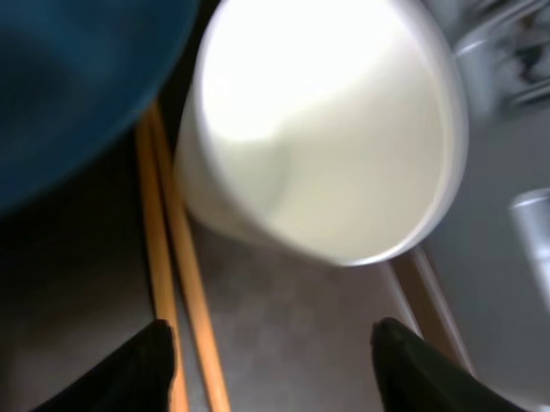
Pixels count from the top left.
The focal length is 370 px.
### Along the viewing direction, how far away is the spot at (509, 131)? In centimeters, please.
That's 15.2 cm.

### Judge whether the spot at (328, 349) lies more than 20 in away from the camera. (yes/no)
No.

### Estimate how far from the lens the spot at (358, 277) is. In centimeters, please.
It's about 18.9 cm away.

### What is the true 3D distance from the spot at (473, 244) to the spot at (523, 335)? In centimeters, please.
The distance is about 5.0 cm.

